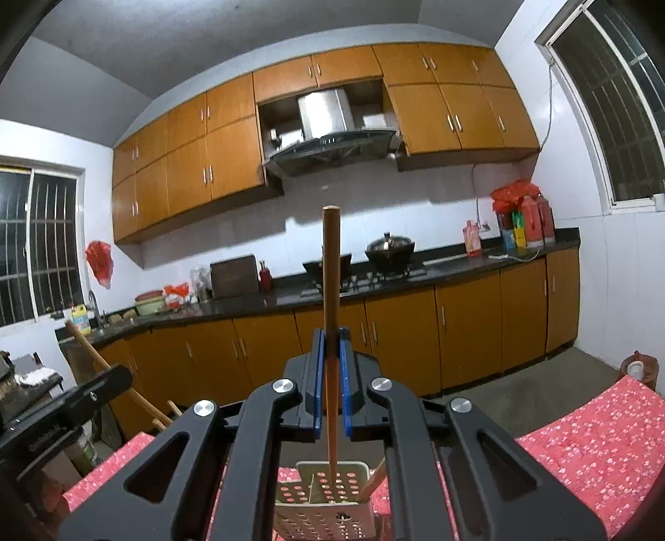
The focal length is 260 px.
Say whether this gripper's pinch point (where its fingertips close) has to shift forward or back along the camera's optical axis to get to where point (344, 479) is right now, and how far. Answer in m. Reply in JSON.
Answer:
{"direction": "forward", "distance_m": 0.089}

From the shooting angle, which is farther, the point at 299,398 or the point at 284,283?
the point at 284,283

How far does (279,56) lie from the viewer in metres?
1.408

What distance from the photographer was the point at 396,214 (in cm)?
177.2

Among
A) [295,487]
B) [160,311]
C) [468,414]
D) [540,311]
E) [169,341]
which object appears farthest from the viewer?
[160,311]

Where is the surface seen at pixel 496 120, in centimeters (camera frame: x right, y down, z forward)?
(114.3, -104.2, 127.7)

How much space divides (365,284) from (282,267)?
0.767m

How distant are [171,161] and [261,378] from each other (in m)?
1.692

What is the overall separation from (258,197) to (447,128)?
1376 mm

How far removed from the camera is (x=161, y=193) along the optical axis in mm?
1582

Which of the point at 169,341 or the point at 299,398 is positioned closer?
the point at 299,398

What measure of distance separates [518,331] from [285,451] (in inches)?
58.84

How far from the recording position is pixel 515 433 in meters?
0.798

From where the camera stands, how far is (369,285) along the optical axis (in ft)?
4.442

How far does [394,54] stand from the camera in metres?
1.303

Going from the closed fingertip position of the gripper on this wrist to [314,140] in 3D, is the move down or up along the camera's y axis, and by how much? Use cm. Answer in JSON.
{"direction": "up", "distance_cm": 78.7}

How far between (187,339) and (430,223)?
185.8 cm

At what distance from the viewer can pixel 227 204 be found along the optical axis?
1.720 m

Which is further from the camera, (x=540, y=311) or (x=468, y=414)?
(x=540, y=311)

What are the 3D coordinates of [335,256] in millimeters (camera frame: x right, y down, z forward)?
(1, -5, 95)

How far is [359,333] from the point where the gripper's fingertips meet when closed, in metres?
1.222

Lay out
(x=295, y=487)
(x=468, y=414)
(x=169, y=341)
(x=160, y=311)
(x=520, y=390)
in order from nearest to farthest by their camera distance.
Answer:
(x=468, y=414) → (x=295, y=487) → (x=520, y=390) → (x=169, y=341) → (x=160, y=311)

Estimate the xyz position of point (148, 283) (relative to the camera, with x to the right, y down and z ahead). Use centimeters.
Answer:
(-182.2, 12.9, 206.7)

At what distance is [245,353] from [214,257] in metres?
0.937

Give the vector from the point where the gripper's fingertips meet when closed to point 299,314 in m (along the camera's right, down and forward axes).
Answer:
(-0.171, 0.196, 1.204)

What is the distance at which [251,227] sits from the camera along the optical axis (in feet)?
6.240

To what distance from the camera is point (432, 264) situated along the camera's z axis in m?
1.622
